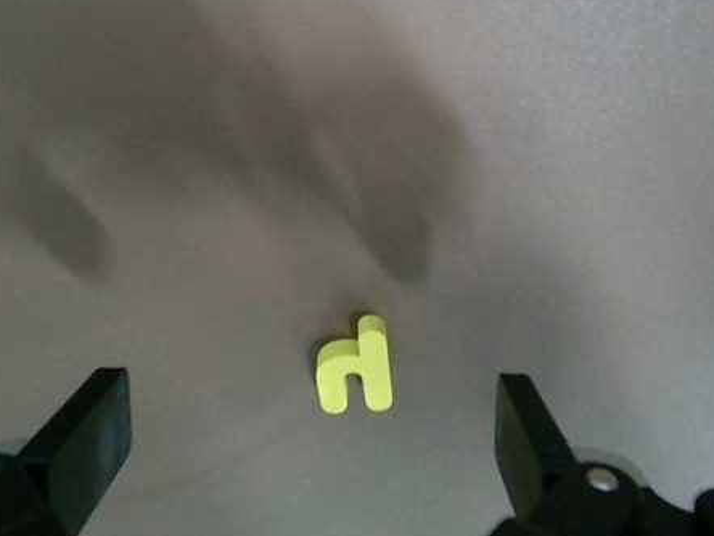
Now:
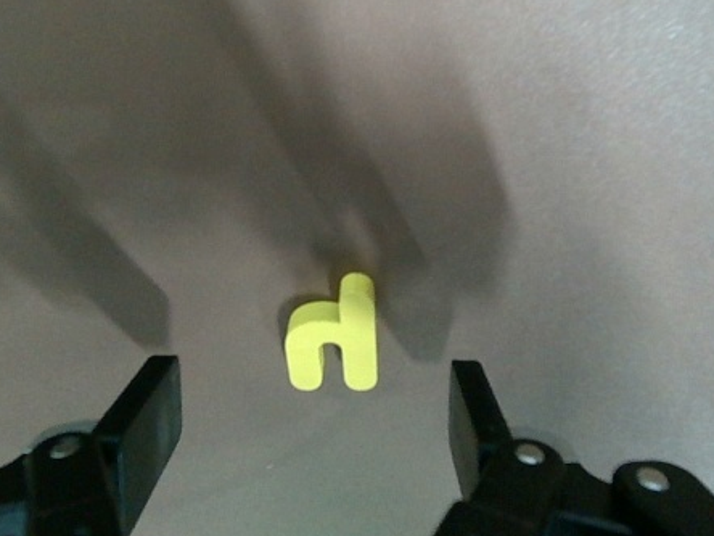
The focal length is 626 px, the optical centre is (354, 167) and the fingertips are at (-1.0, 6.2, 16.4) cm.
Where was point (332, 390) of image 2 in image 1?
[355, 412]
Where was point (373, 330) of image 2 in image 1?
[387, 361]
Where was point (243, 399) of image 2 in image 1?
[281, 423]
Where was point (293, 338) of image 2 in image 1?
[322, 371]
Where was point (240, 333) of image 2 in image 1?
[272, 364]
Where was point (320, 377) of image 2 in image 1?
[346, 401]
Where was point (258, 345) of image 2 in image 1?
[290, 375]
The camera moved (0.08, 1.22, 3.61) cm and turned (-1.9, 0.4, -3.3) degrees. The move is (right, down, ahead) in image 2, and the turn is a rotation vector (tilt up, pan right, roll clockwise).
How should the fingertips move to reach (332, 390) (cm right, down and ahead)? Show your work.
Same point in image 1: (355, 412)
Lens distortion: small
Without the rotation = (355, 412) rotated by (1.9, -0.4, 3.3) degrees = (337, 388)
Parallax in x = 337 - 332 = 5 px, too small to triangulate
Depth ~ 17.4 cm
Right of the camera = (x - centre x) * depth / focal length = (332 - 354) * 17.4 / 626 = -0.6 cm
Down from the camera = (y - centre y) * depth / focal length = (390 - 167) * 17.4 / 626 = 6.2 cm
Offset = (right, down, depth) - fingertips = (-0.6, 6.2, 17.4) - (-1.0, 6.2, 16.4) = (0.4, 0.0, 1.0) cm
Would closing now pinch that exact spot? maybe
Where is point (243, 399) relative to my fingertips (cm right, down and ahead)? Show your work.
Same point in image 1: (281, 423)
Lens distortion: small
Without the rotation = (281, 423) rotated by (1.9, -0.4, 3.3) degrees = (264, 395)
Parallax in x = 264 - 243 = 21 px
Pixels from centre = 264 - 354 = -90 px
Depth = (focal length * move right - pixels from centre * move ahead) / parallax = (626 * 0.08 - (-90) * 3.61) / 21 = (50.08 - (-324.9)) / 21 = 374.98 / 21 = 17.9 cm
Right of the camera = (x - centre x) * depth / focal length = (243 - 354) * 17.9 / 626 = -3.2 cm
Down from the camera = (y - centre y) * depth / focal length = (399 - 167) * 17.9 / 626 = 6.6 cm
Offset = (right, down, depth) - fingertips = (-3.2, 6.6, 17.9) - (-1.0, 6.2, 16.4) = (-2.2, 0.4, 1.5) cm
Would closing now pinch that exact spot? maybe
